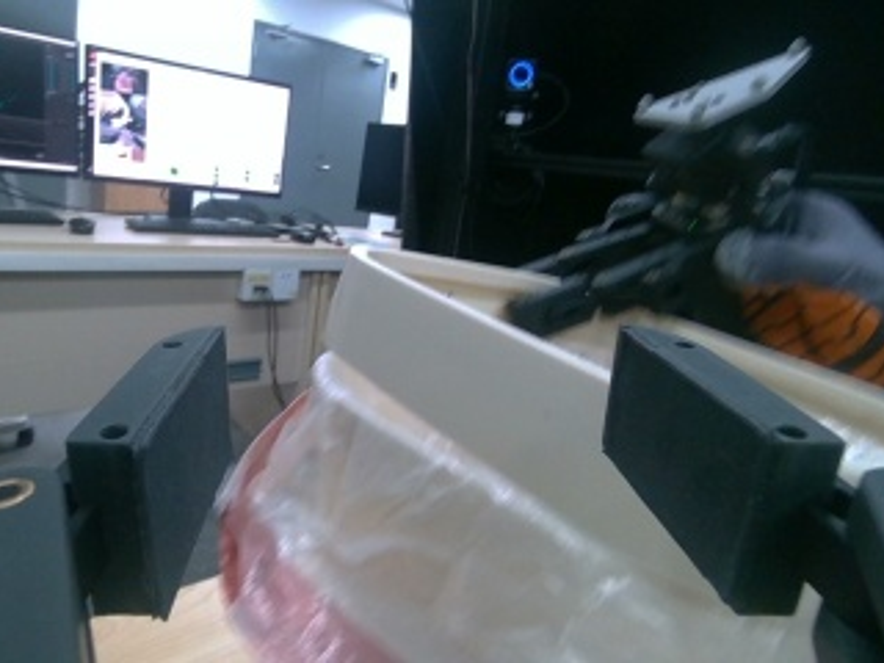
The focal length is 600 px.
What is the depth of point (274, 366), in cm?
174.6
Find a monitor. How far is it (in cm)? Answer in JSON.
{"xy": [186, 122], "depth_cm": 174.3}
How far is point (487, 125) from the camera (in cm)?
148.9
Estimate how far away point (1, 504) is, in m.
0.062
